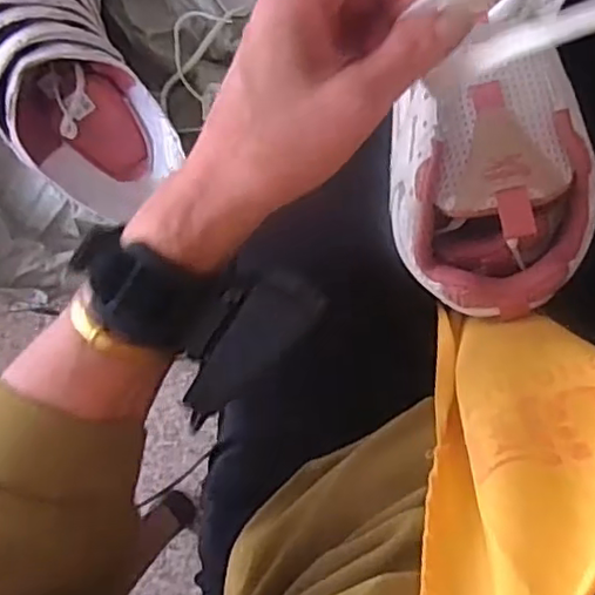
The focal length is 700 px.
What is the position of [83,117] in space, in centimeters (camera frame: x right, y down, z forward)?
(-20.5, -17.5, 68.2)

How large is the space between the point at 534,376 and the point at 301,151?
13.6 centimetres

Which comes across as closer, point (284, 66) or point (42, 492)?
point (284, 66)

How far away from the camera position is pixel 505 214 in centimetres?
32.1

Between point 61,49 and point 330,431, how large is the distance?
42.0 cm

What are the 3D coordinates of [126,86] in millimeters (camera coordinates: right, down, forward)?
(-162, -203, 668)

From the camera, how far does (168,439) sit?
79.6cm

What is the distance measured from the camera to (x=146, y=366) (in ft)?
0.930

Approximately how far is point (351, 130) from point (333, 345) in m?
0.251

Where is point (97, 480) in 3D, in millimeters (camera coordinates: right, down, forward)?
(-76, 69, 285)

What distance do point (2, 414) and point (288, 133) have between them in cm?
14.2

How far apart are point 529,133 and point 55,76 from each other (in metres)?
0.513

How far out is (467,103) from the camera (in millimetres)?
333

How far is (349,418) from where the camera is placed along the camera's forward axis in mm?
474

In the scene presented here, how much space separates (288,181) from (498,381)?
125 mm

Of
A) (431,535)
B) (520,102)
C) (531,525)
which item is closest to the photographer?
(531,525)

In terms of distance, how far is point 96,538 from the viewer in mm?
287

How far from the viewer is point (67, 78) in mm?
685

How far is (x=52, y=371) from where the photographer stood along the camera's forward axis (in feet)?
0.826

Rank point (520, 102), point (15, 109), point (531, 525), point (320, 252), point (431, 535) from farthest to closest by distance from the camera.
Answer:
point (15, 109)
point (320, 252)
point (520, 102)
point (431, 535)
point (531, 525)

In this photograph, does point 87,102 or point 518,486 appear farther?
point 87,102

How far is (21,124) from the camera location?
658mm
